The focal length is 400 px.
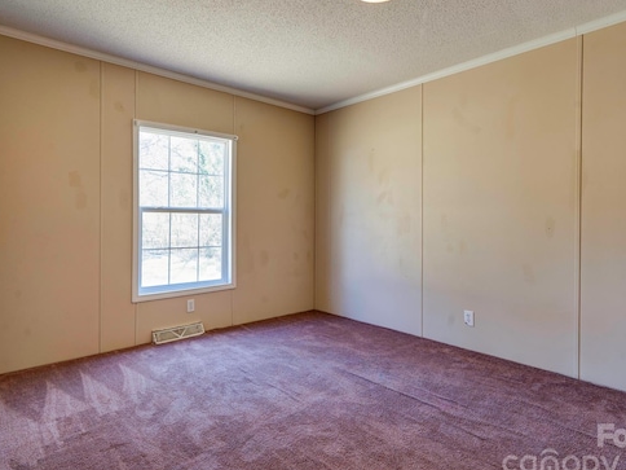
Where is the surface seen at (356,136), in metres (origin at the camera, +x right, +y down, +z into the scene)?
(0.52, -1.19, 4.74)

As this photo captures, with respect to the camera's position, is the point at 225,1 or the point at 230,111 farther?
the point at 230,111

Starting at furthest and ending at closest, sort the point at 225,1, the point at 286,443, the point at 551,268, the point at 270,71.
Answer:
1. the point at 270,71
2. the point at 551,268
3. the point at 225,1
4. the point at 286,443

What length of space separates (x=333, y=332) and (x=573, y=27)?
3.44 metres

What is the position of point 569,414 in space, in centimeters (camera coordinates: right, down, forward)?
(161, 113, 251)

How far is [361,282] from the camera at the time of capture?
474 cm

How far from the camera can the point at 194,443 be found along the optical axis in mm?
2222

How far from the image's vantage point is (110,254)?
143 inches

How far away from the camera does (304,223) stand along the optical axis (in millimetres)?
5206

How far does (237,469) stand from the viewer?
2002 mm

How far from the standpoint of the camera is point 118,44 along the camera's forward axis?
10.8 ft

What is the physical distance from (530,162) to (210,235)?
3197 millimetres

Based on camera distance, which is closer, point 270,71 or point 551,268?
point 551,268

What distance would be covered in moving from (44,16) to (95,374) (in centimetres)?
268

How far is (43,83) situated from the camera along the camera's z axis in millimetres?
3228

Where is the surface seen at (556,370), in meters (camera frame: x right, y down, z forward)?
(1.93, 1.07, 3.15)

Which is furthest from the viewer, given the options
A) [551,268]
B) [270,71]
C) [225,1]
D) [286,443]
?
[270,71]

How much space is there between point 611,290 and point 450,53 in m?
2.28

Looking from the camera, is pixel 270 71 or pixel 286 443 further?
pixel 270 71

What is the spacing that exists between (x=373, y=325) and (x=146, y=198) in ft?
9.12

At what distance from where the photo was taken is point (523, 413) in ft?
8.31

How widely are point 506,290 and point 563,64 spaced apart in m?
1.88

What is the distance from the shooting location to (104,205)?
141 inches
